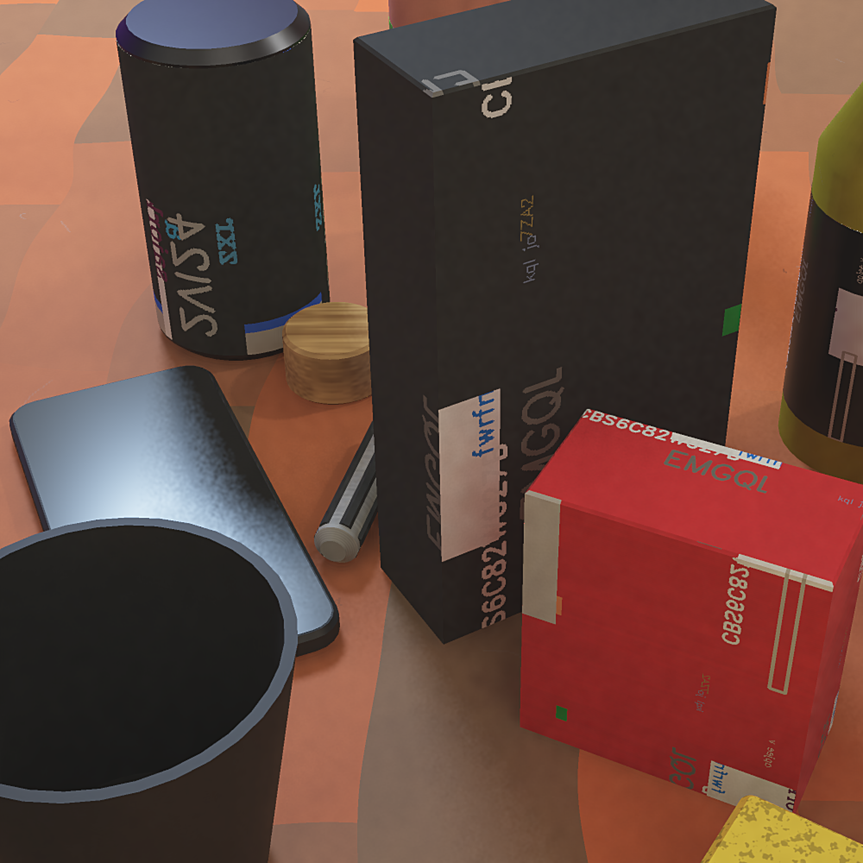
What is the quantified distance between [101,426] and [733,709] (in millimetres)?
248

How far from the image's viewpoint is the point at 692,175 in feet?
1.330

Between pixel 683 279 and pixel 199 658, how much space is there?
0.539 ft

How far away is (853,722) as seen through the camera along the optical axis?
428 mm

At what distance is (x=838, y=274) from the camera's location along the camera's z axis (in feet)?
1.559

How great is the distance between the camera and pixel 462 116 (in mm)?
358

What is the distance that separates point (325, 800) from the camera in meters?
0.410

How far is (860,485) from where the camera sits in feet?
1.239

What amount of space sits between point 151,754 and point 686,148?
0.693ft

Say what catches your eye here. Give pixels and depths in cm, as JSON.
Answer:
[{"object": "can", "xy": [226, 168], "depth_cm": 52.5}]

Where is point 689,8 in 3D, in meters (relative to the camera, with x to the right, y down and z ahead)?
(0.065, -0.106, 0.388)

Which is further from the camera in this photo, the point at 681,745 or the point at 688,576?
the point at 681,745

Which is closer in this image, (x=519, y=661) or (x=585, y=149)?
(x=585, y=149)

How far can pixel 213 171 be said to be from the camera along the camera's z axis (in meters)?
0.525

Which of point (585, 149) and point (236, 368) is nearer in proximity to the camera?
point (585, 149)

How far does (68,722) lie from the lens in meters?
0.398

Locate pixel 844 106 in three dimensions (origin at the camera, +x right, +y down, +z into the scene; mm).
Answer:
(125, -98, 469)

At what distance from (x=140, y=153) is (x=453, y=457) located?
0.191 m
